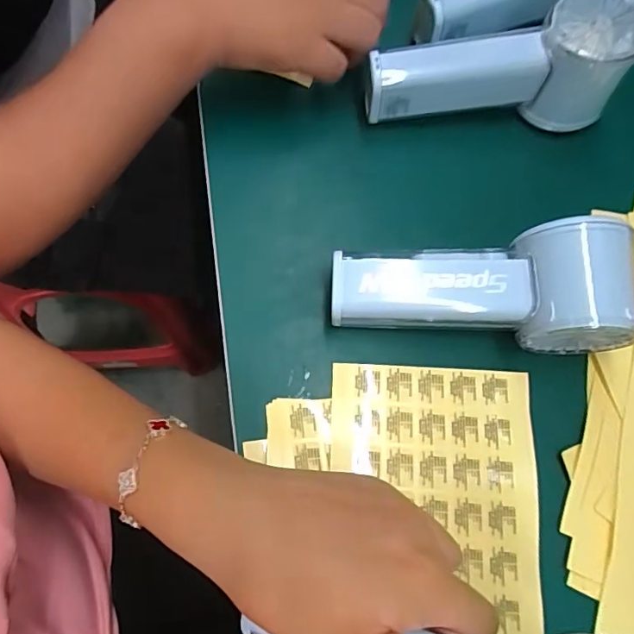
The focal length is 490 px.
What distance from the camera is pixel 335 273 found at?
0.267 metres

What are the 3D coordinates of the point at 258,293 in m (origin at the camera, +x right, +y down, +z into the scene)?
(-0.036, -0.014, 0.290)

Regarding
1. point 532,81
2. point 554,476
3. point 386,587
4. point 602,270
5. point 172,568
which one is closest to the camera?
point 386,587

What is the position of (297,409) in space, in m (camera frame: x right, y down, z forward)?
(-0.012, 0.051, 0.263)

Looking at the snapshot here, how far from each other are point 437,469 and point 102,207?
0.380 meters

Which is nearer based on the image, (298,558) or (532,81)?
(298,558)

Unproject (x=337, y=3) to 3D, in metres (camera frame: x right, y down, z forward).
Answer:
(0.010, -0.175, 0.280)

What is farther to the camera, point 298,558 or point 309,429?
point 309,429

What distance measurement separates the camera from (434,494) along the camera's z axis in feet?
0.829

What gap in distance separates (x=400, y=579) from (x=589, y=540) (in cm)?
13.9

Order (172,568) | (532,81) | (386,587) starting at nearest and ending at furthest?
(386,587) → (532,81) → (172,568)

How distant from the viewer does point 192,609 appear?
371mm

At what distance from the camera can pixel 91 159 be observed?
0.265m

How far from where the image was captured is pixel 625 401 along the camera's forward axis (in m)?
0.279

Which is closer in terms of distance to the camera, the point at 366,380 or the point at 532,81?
the point at 366,380

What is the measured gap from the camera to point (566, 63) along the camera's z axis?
0.963 feet

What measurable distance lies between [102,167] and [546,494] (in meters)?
0.302

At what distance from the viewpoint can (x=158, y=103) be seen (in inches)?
10.70

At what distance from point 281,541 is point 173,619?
10.61 inches

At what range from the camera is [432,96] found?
1.002ft

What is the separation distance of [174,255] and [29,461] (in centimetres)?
33.2

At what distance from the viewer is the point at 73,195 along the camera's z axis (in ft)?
0.905

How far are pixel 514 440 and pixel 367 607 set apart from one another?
0.137m
